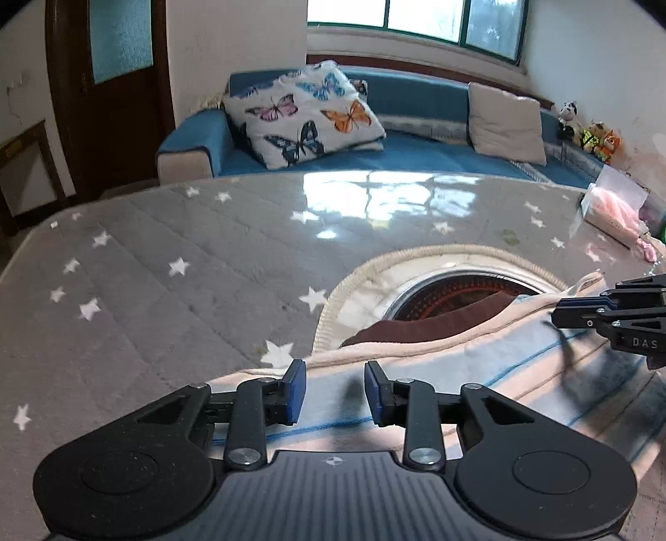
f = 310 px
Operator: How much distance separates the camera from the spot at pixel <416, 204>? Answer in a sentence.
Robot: The camera is 36.8 centimetres from the spot at pixel <416, 204>.
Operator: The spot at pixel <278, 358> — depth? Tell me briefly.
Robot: 20.7 centimetres or so.
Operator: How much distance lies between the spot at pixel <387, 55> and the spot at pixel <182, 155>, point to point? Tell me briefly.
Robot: About 185.3 centimetres.
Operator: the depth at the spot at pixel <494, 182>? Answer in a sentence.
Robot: That's 45.2 centimetres.
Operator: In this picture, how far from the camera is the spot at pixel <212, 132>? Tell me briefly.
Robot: 99.0 centimetres, roughly.
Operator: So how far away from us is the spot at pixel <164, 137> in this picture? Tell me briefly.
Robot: About 158.4 centimetres from the camera.
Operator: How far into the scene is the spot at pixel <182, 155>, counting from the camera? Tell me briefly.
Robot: About 86.9 centimetres from the camera.
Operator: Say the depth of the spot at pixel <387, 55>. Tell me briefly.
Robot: 181.1 centimetres or so.
